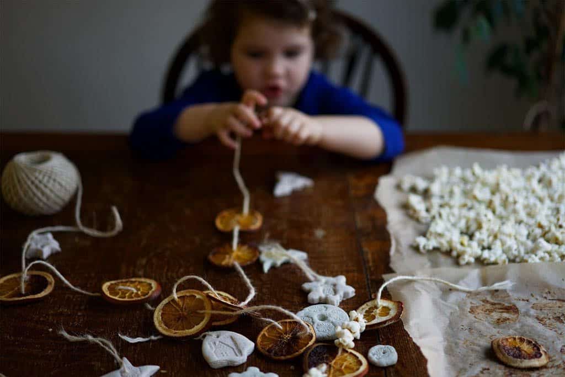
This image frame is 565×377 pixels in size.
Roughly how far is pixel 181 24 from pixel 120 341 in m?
1.49

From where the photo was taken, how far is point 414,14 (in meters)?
1.89

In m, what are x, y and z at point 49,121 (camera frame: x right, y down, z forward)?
(-0.87, -0.25, 2.06)

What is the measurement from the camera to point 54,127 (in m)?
2.07

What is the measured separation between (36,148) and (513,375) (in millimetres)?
959

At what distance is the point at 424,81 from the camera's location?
6.57 ft

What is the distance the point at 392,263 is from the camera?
29.5 inches

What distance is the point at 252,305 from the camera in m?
0.67

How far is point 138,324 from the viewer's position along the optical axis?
64 cm

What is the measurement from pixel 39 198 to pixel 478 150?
2.61 ft

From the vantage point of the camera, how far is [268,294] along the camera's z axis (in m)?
0.69

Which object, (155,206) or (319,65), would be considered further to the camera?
(319,65)

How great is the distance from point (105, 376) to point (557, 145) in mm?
932

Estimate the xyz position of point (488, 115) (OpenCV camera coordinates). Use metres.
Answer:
(0.76, -0.27, 2.02)

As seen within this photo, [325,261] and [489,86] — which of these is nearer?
[325,261]

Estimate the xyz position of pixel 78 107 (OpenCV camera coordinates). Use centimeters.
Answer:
(-76, -30, 203)

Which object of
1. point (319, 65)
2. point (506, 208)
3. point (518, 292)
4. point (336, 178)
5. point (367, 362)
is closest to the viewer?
point (367, 362)

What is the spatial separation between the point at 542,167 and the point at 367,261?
0.40 meters

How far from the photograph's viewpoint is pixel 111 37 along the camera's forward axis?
6.27ft

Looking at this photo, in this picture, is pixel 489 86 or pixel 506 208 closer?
pixel 506 208

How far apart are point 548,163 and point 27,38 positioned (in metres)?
1.70

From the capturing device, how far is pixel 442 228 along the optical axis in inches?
31.5

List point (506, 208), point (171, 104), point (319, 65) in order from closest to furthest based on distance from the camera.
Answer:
1. point (506, 208)
2. point (171, 104)
3. point (319, 65)
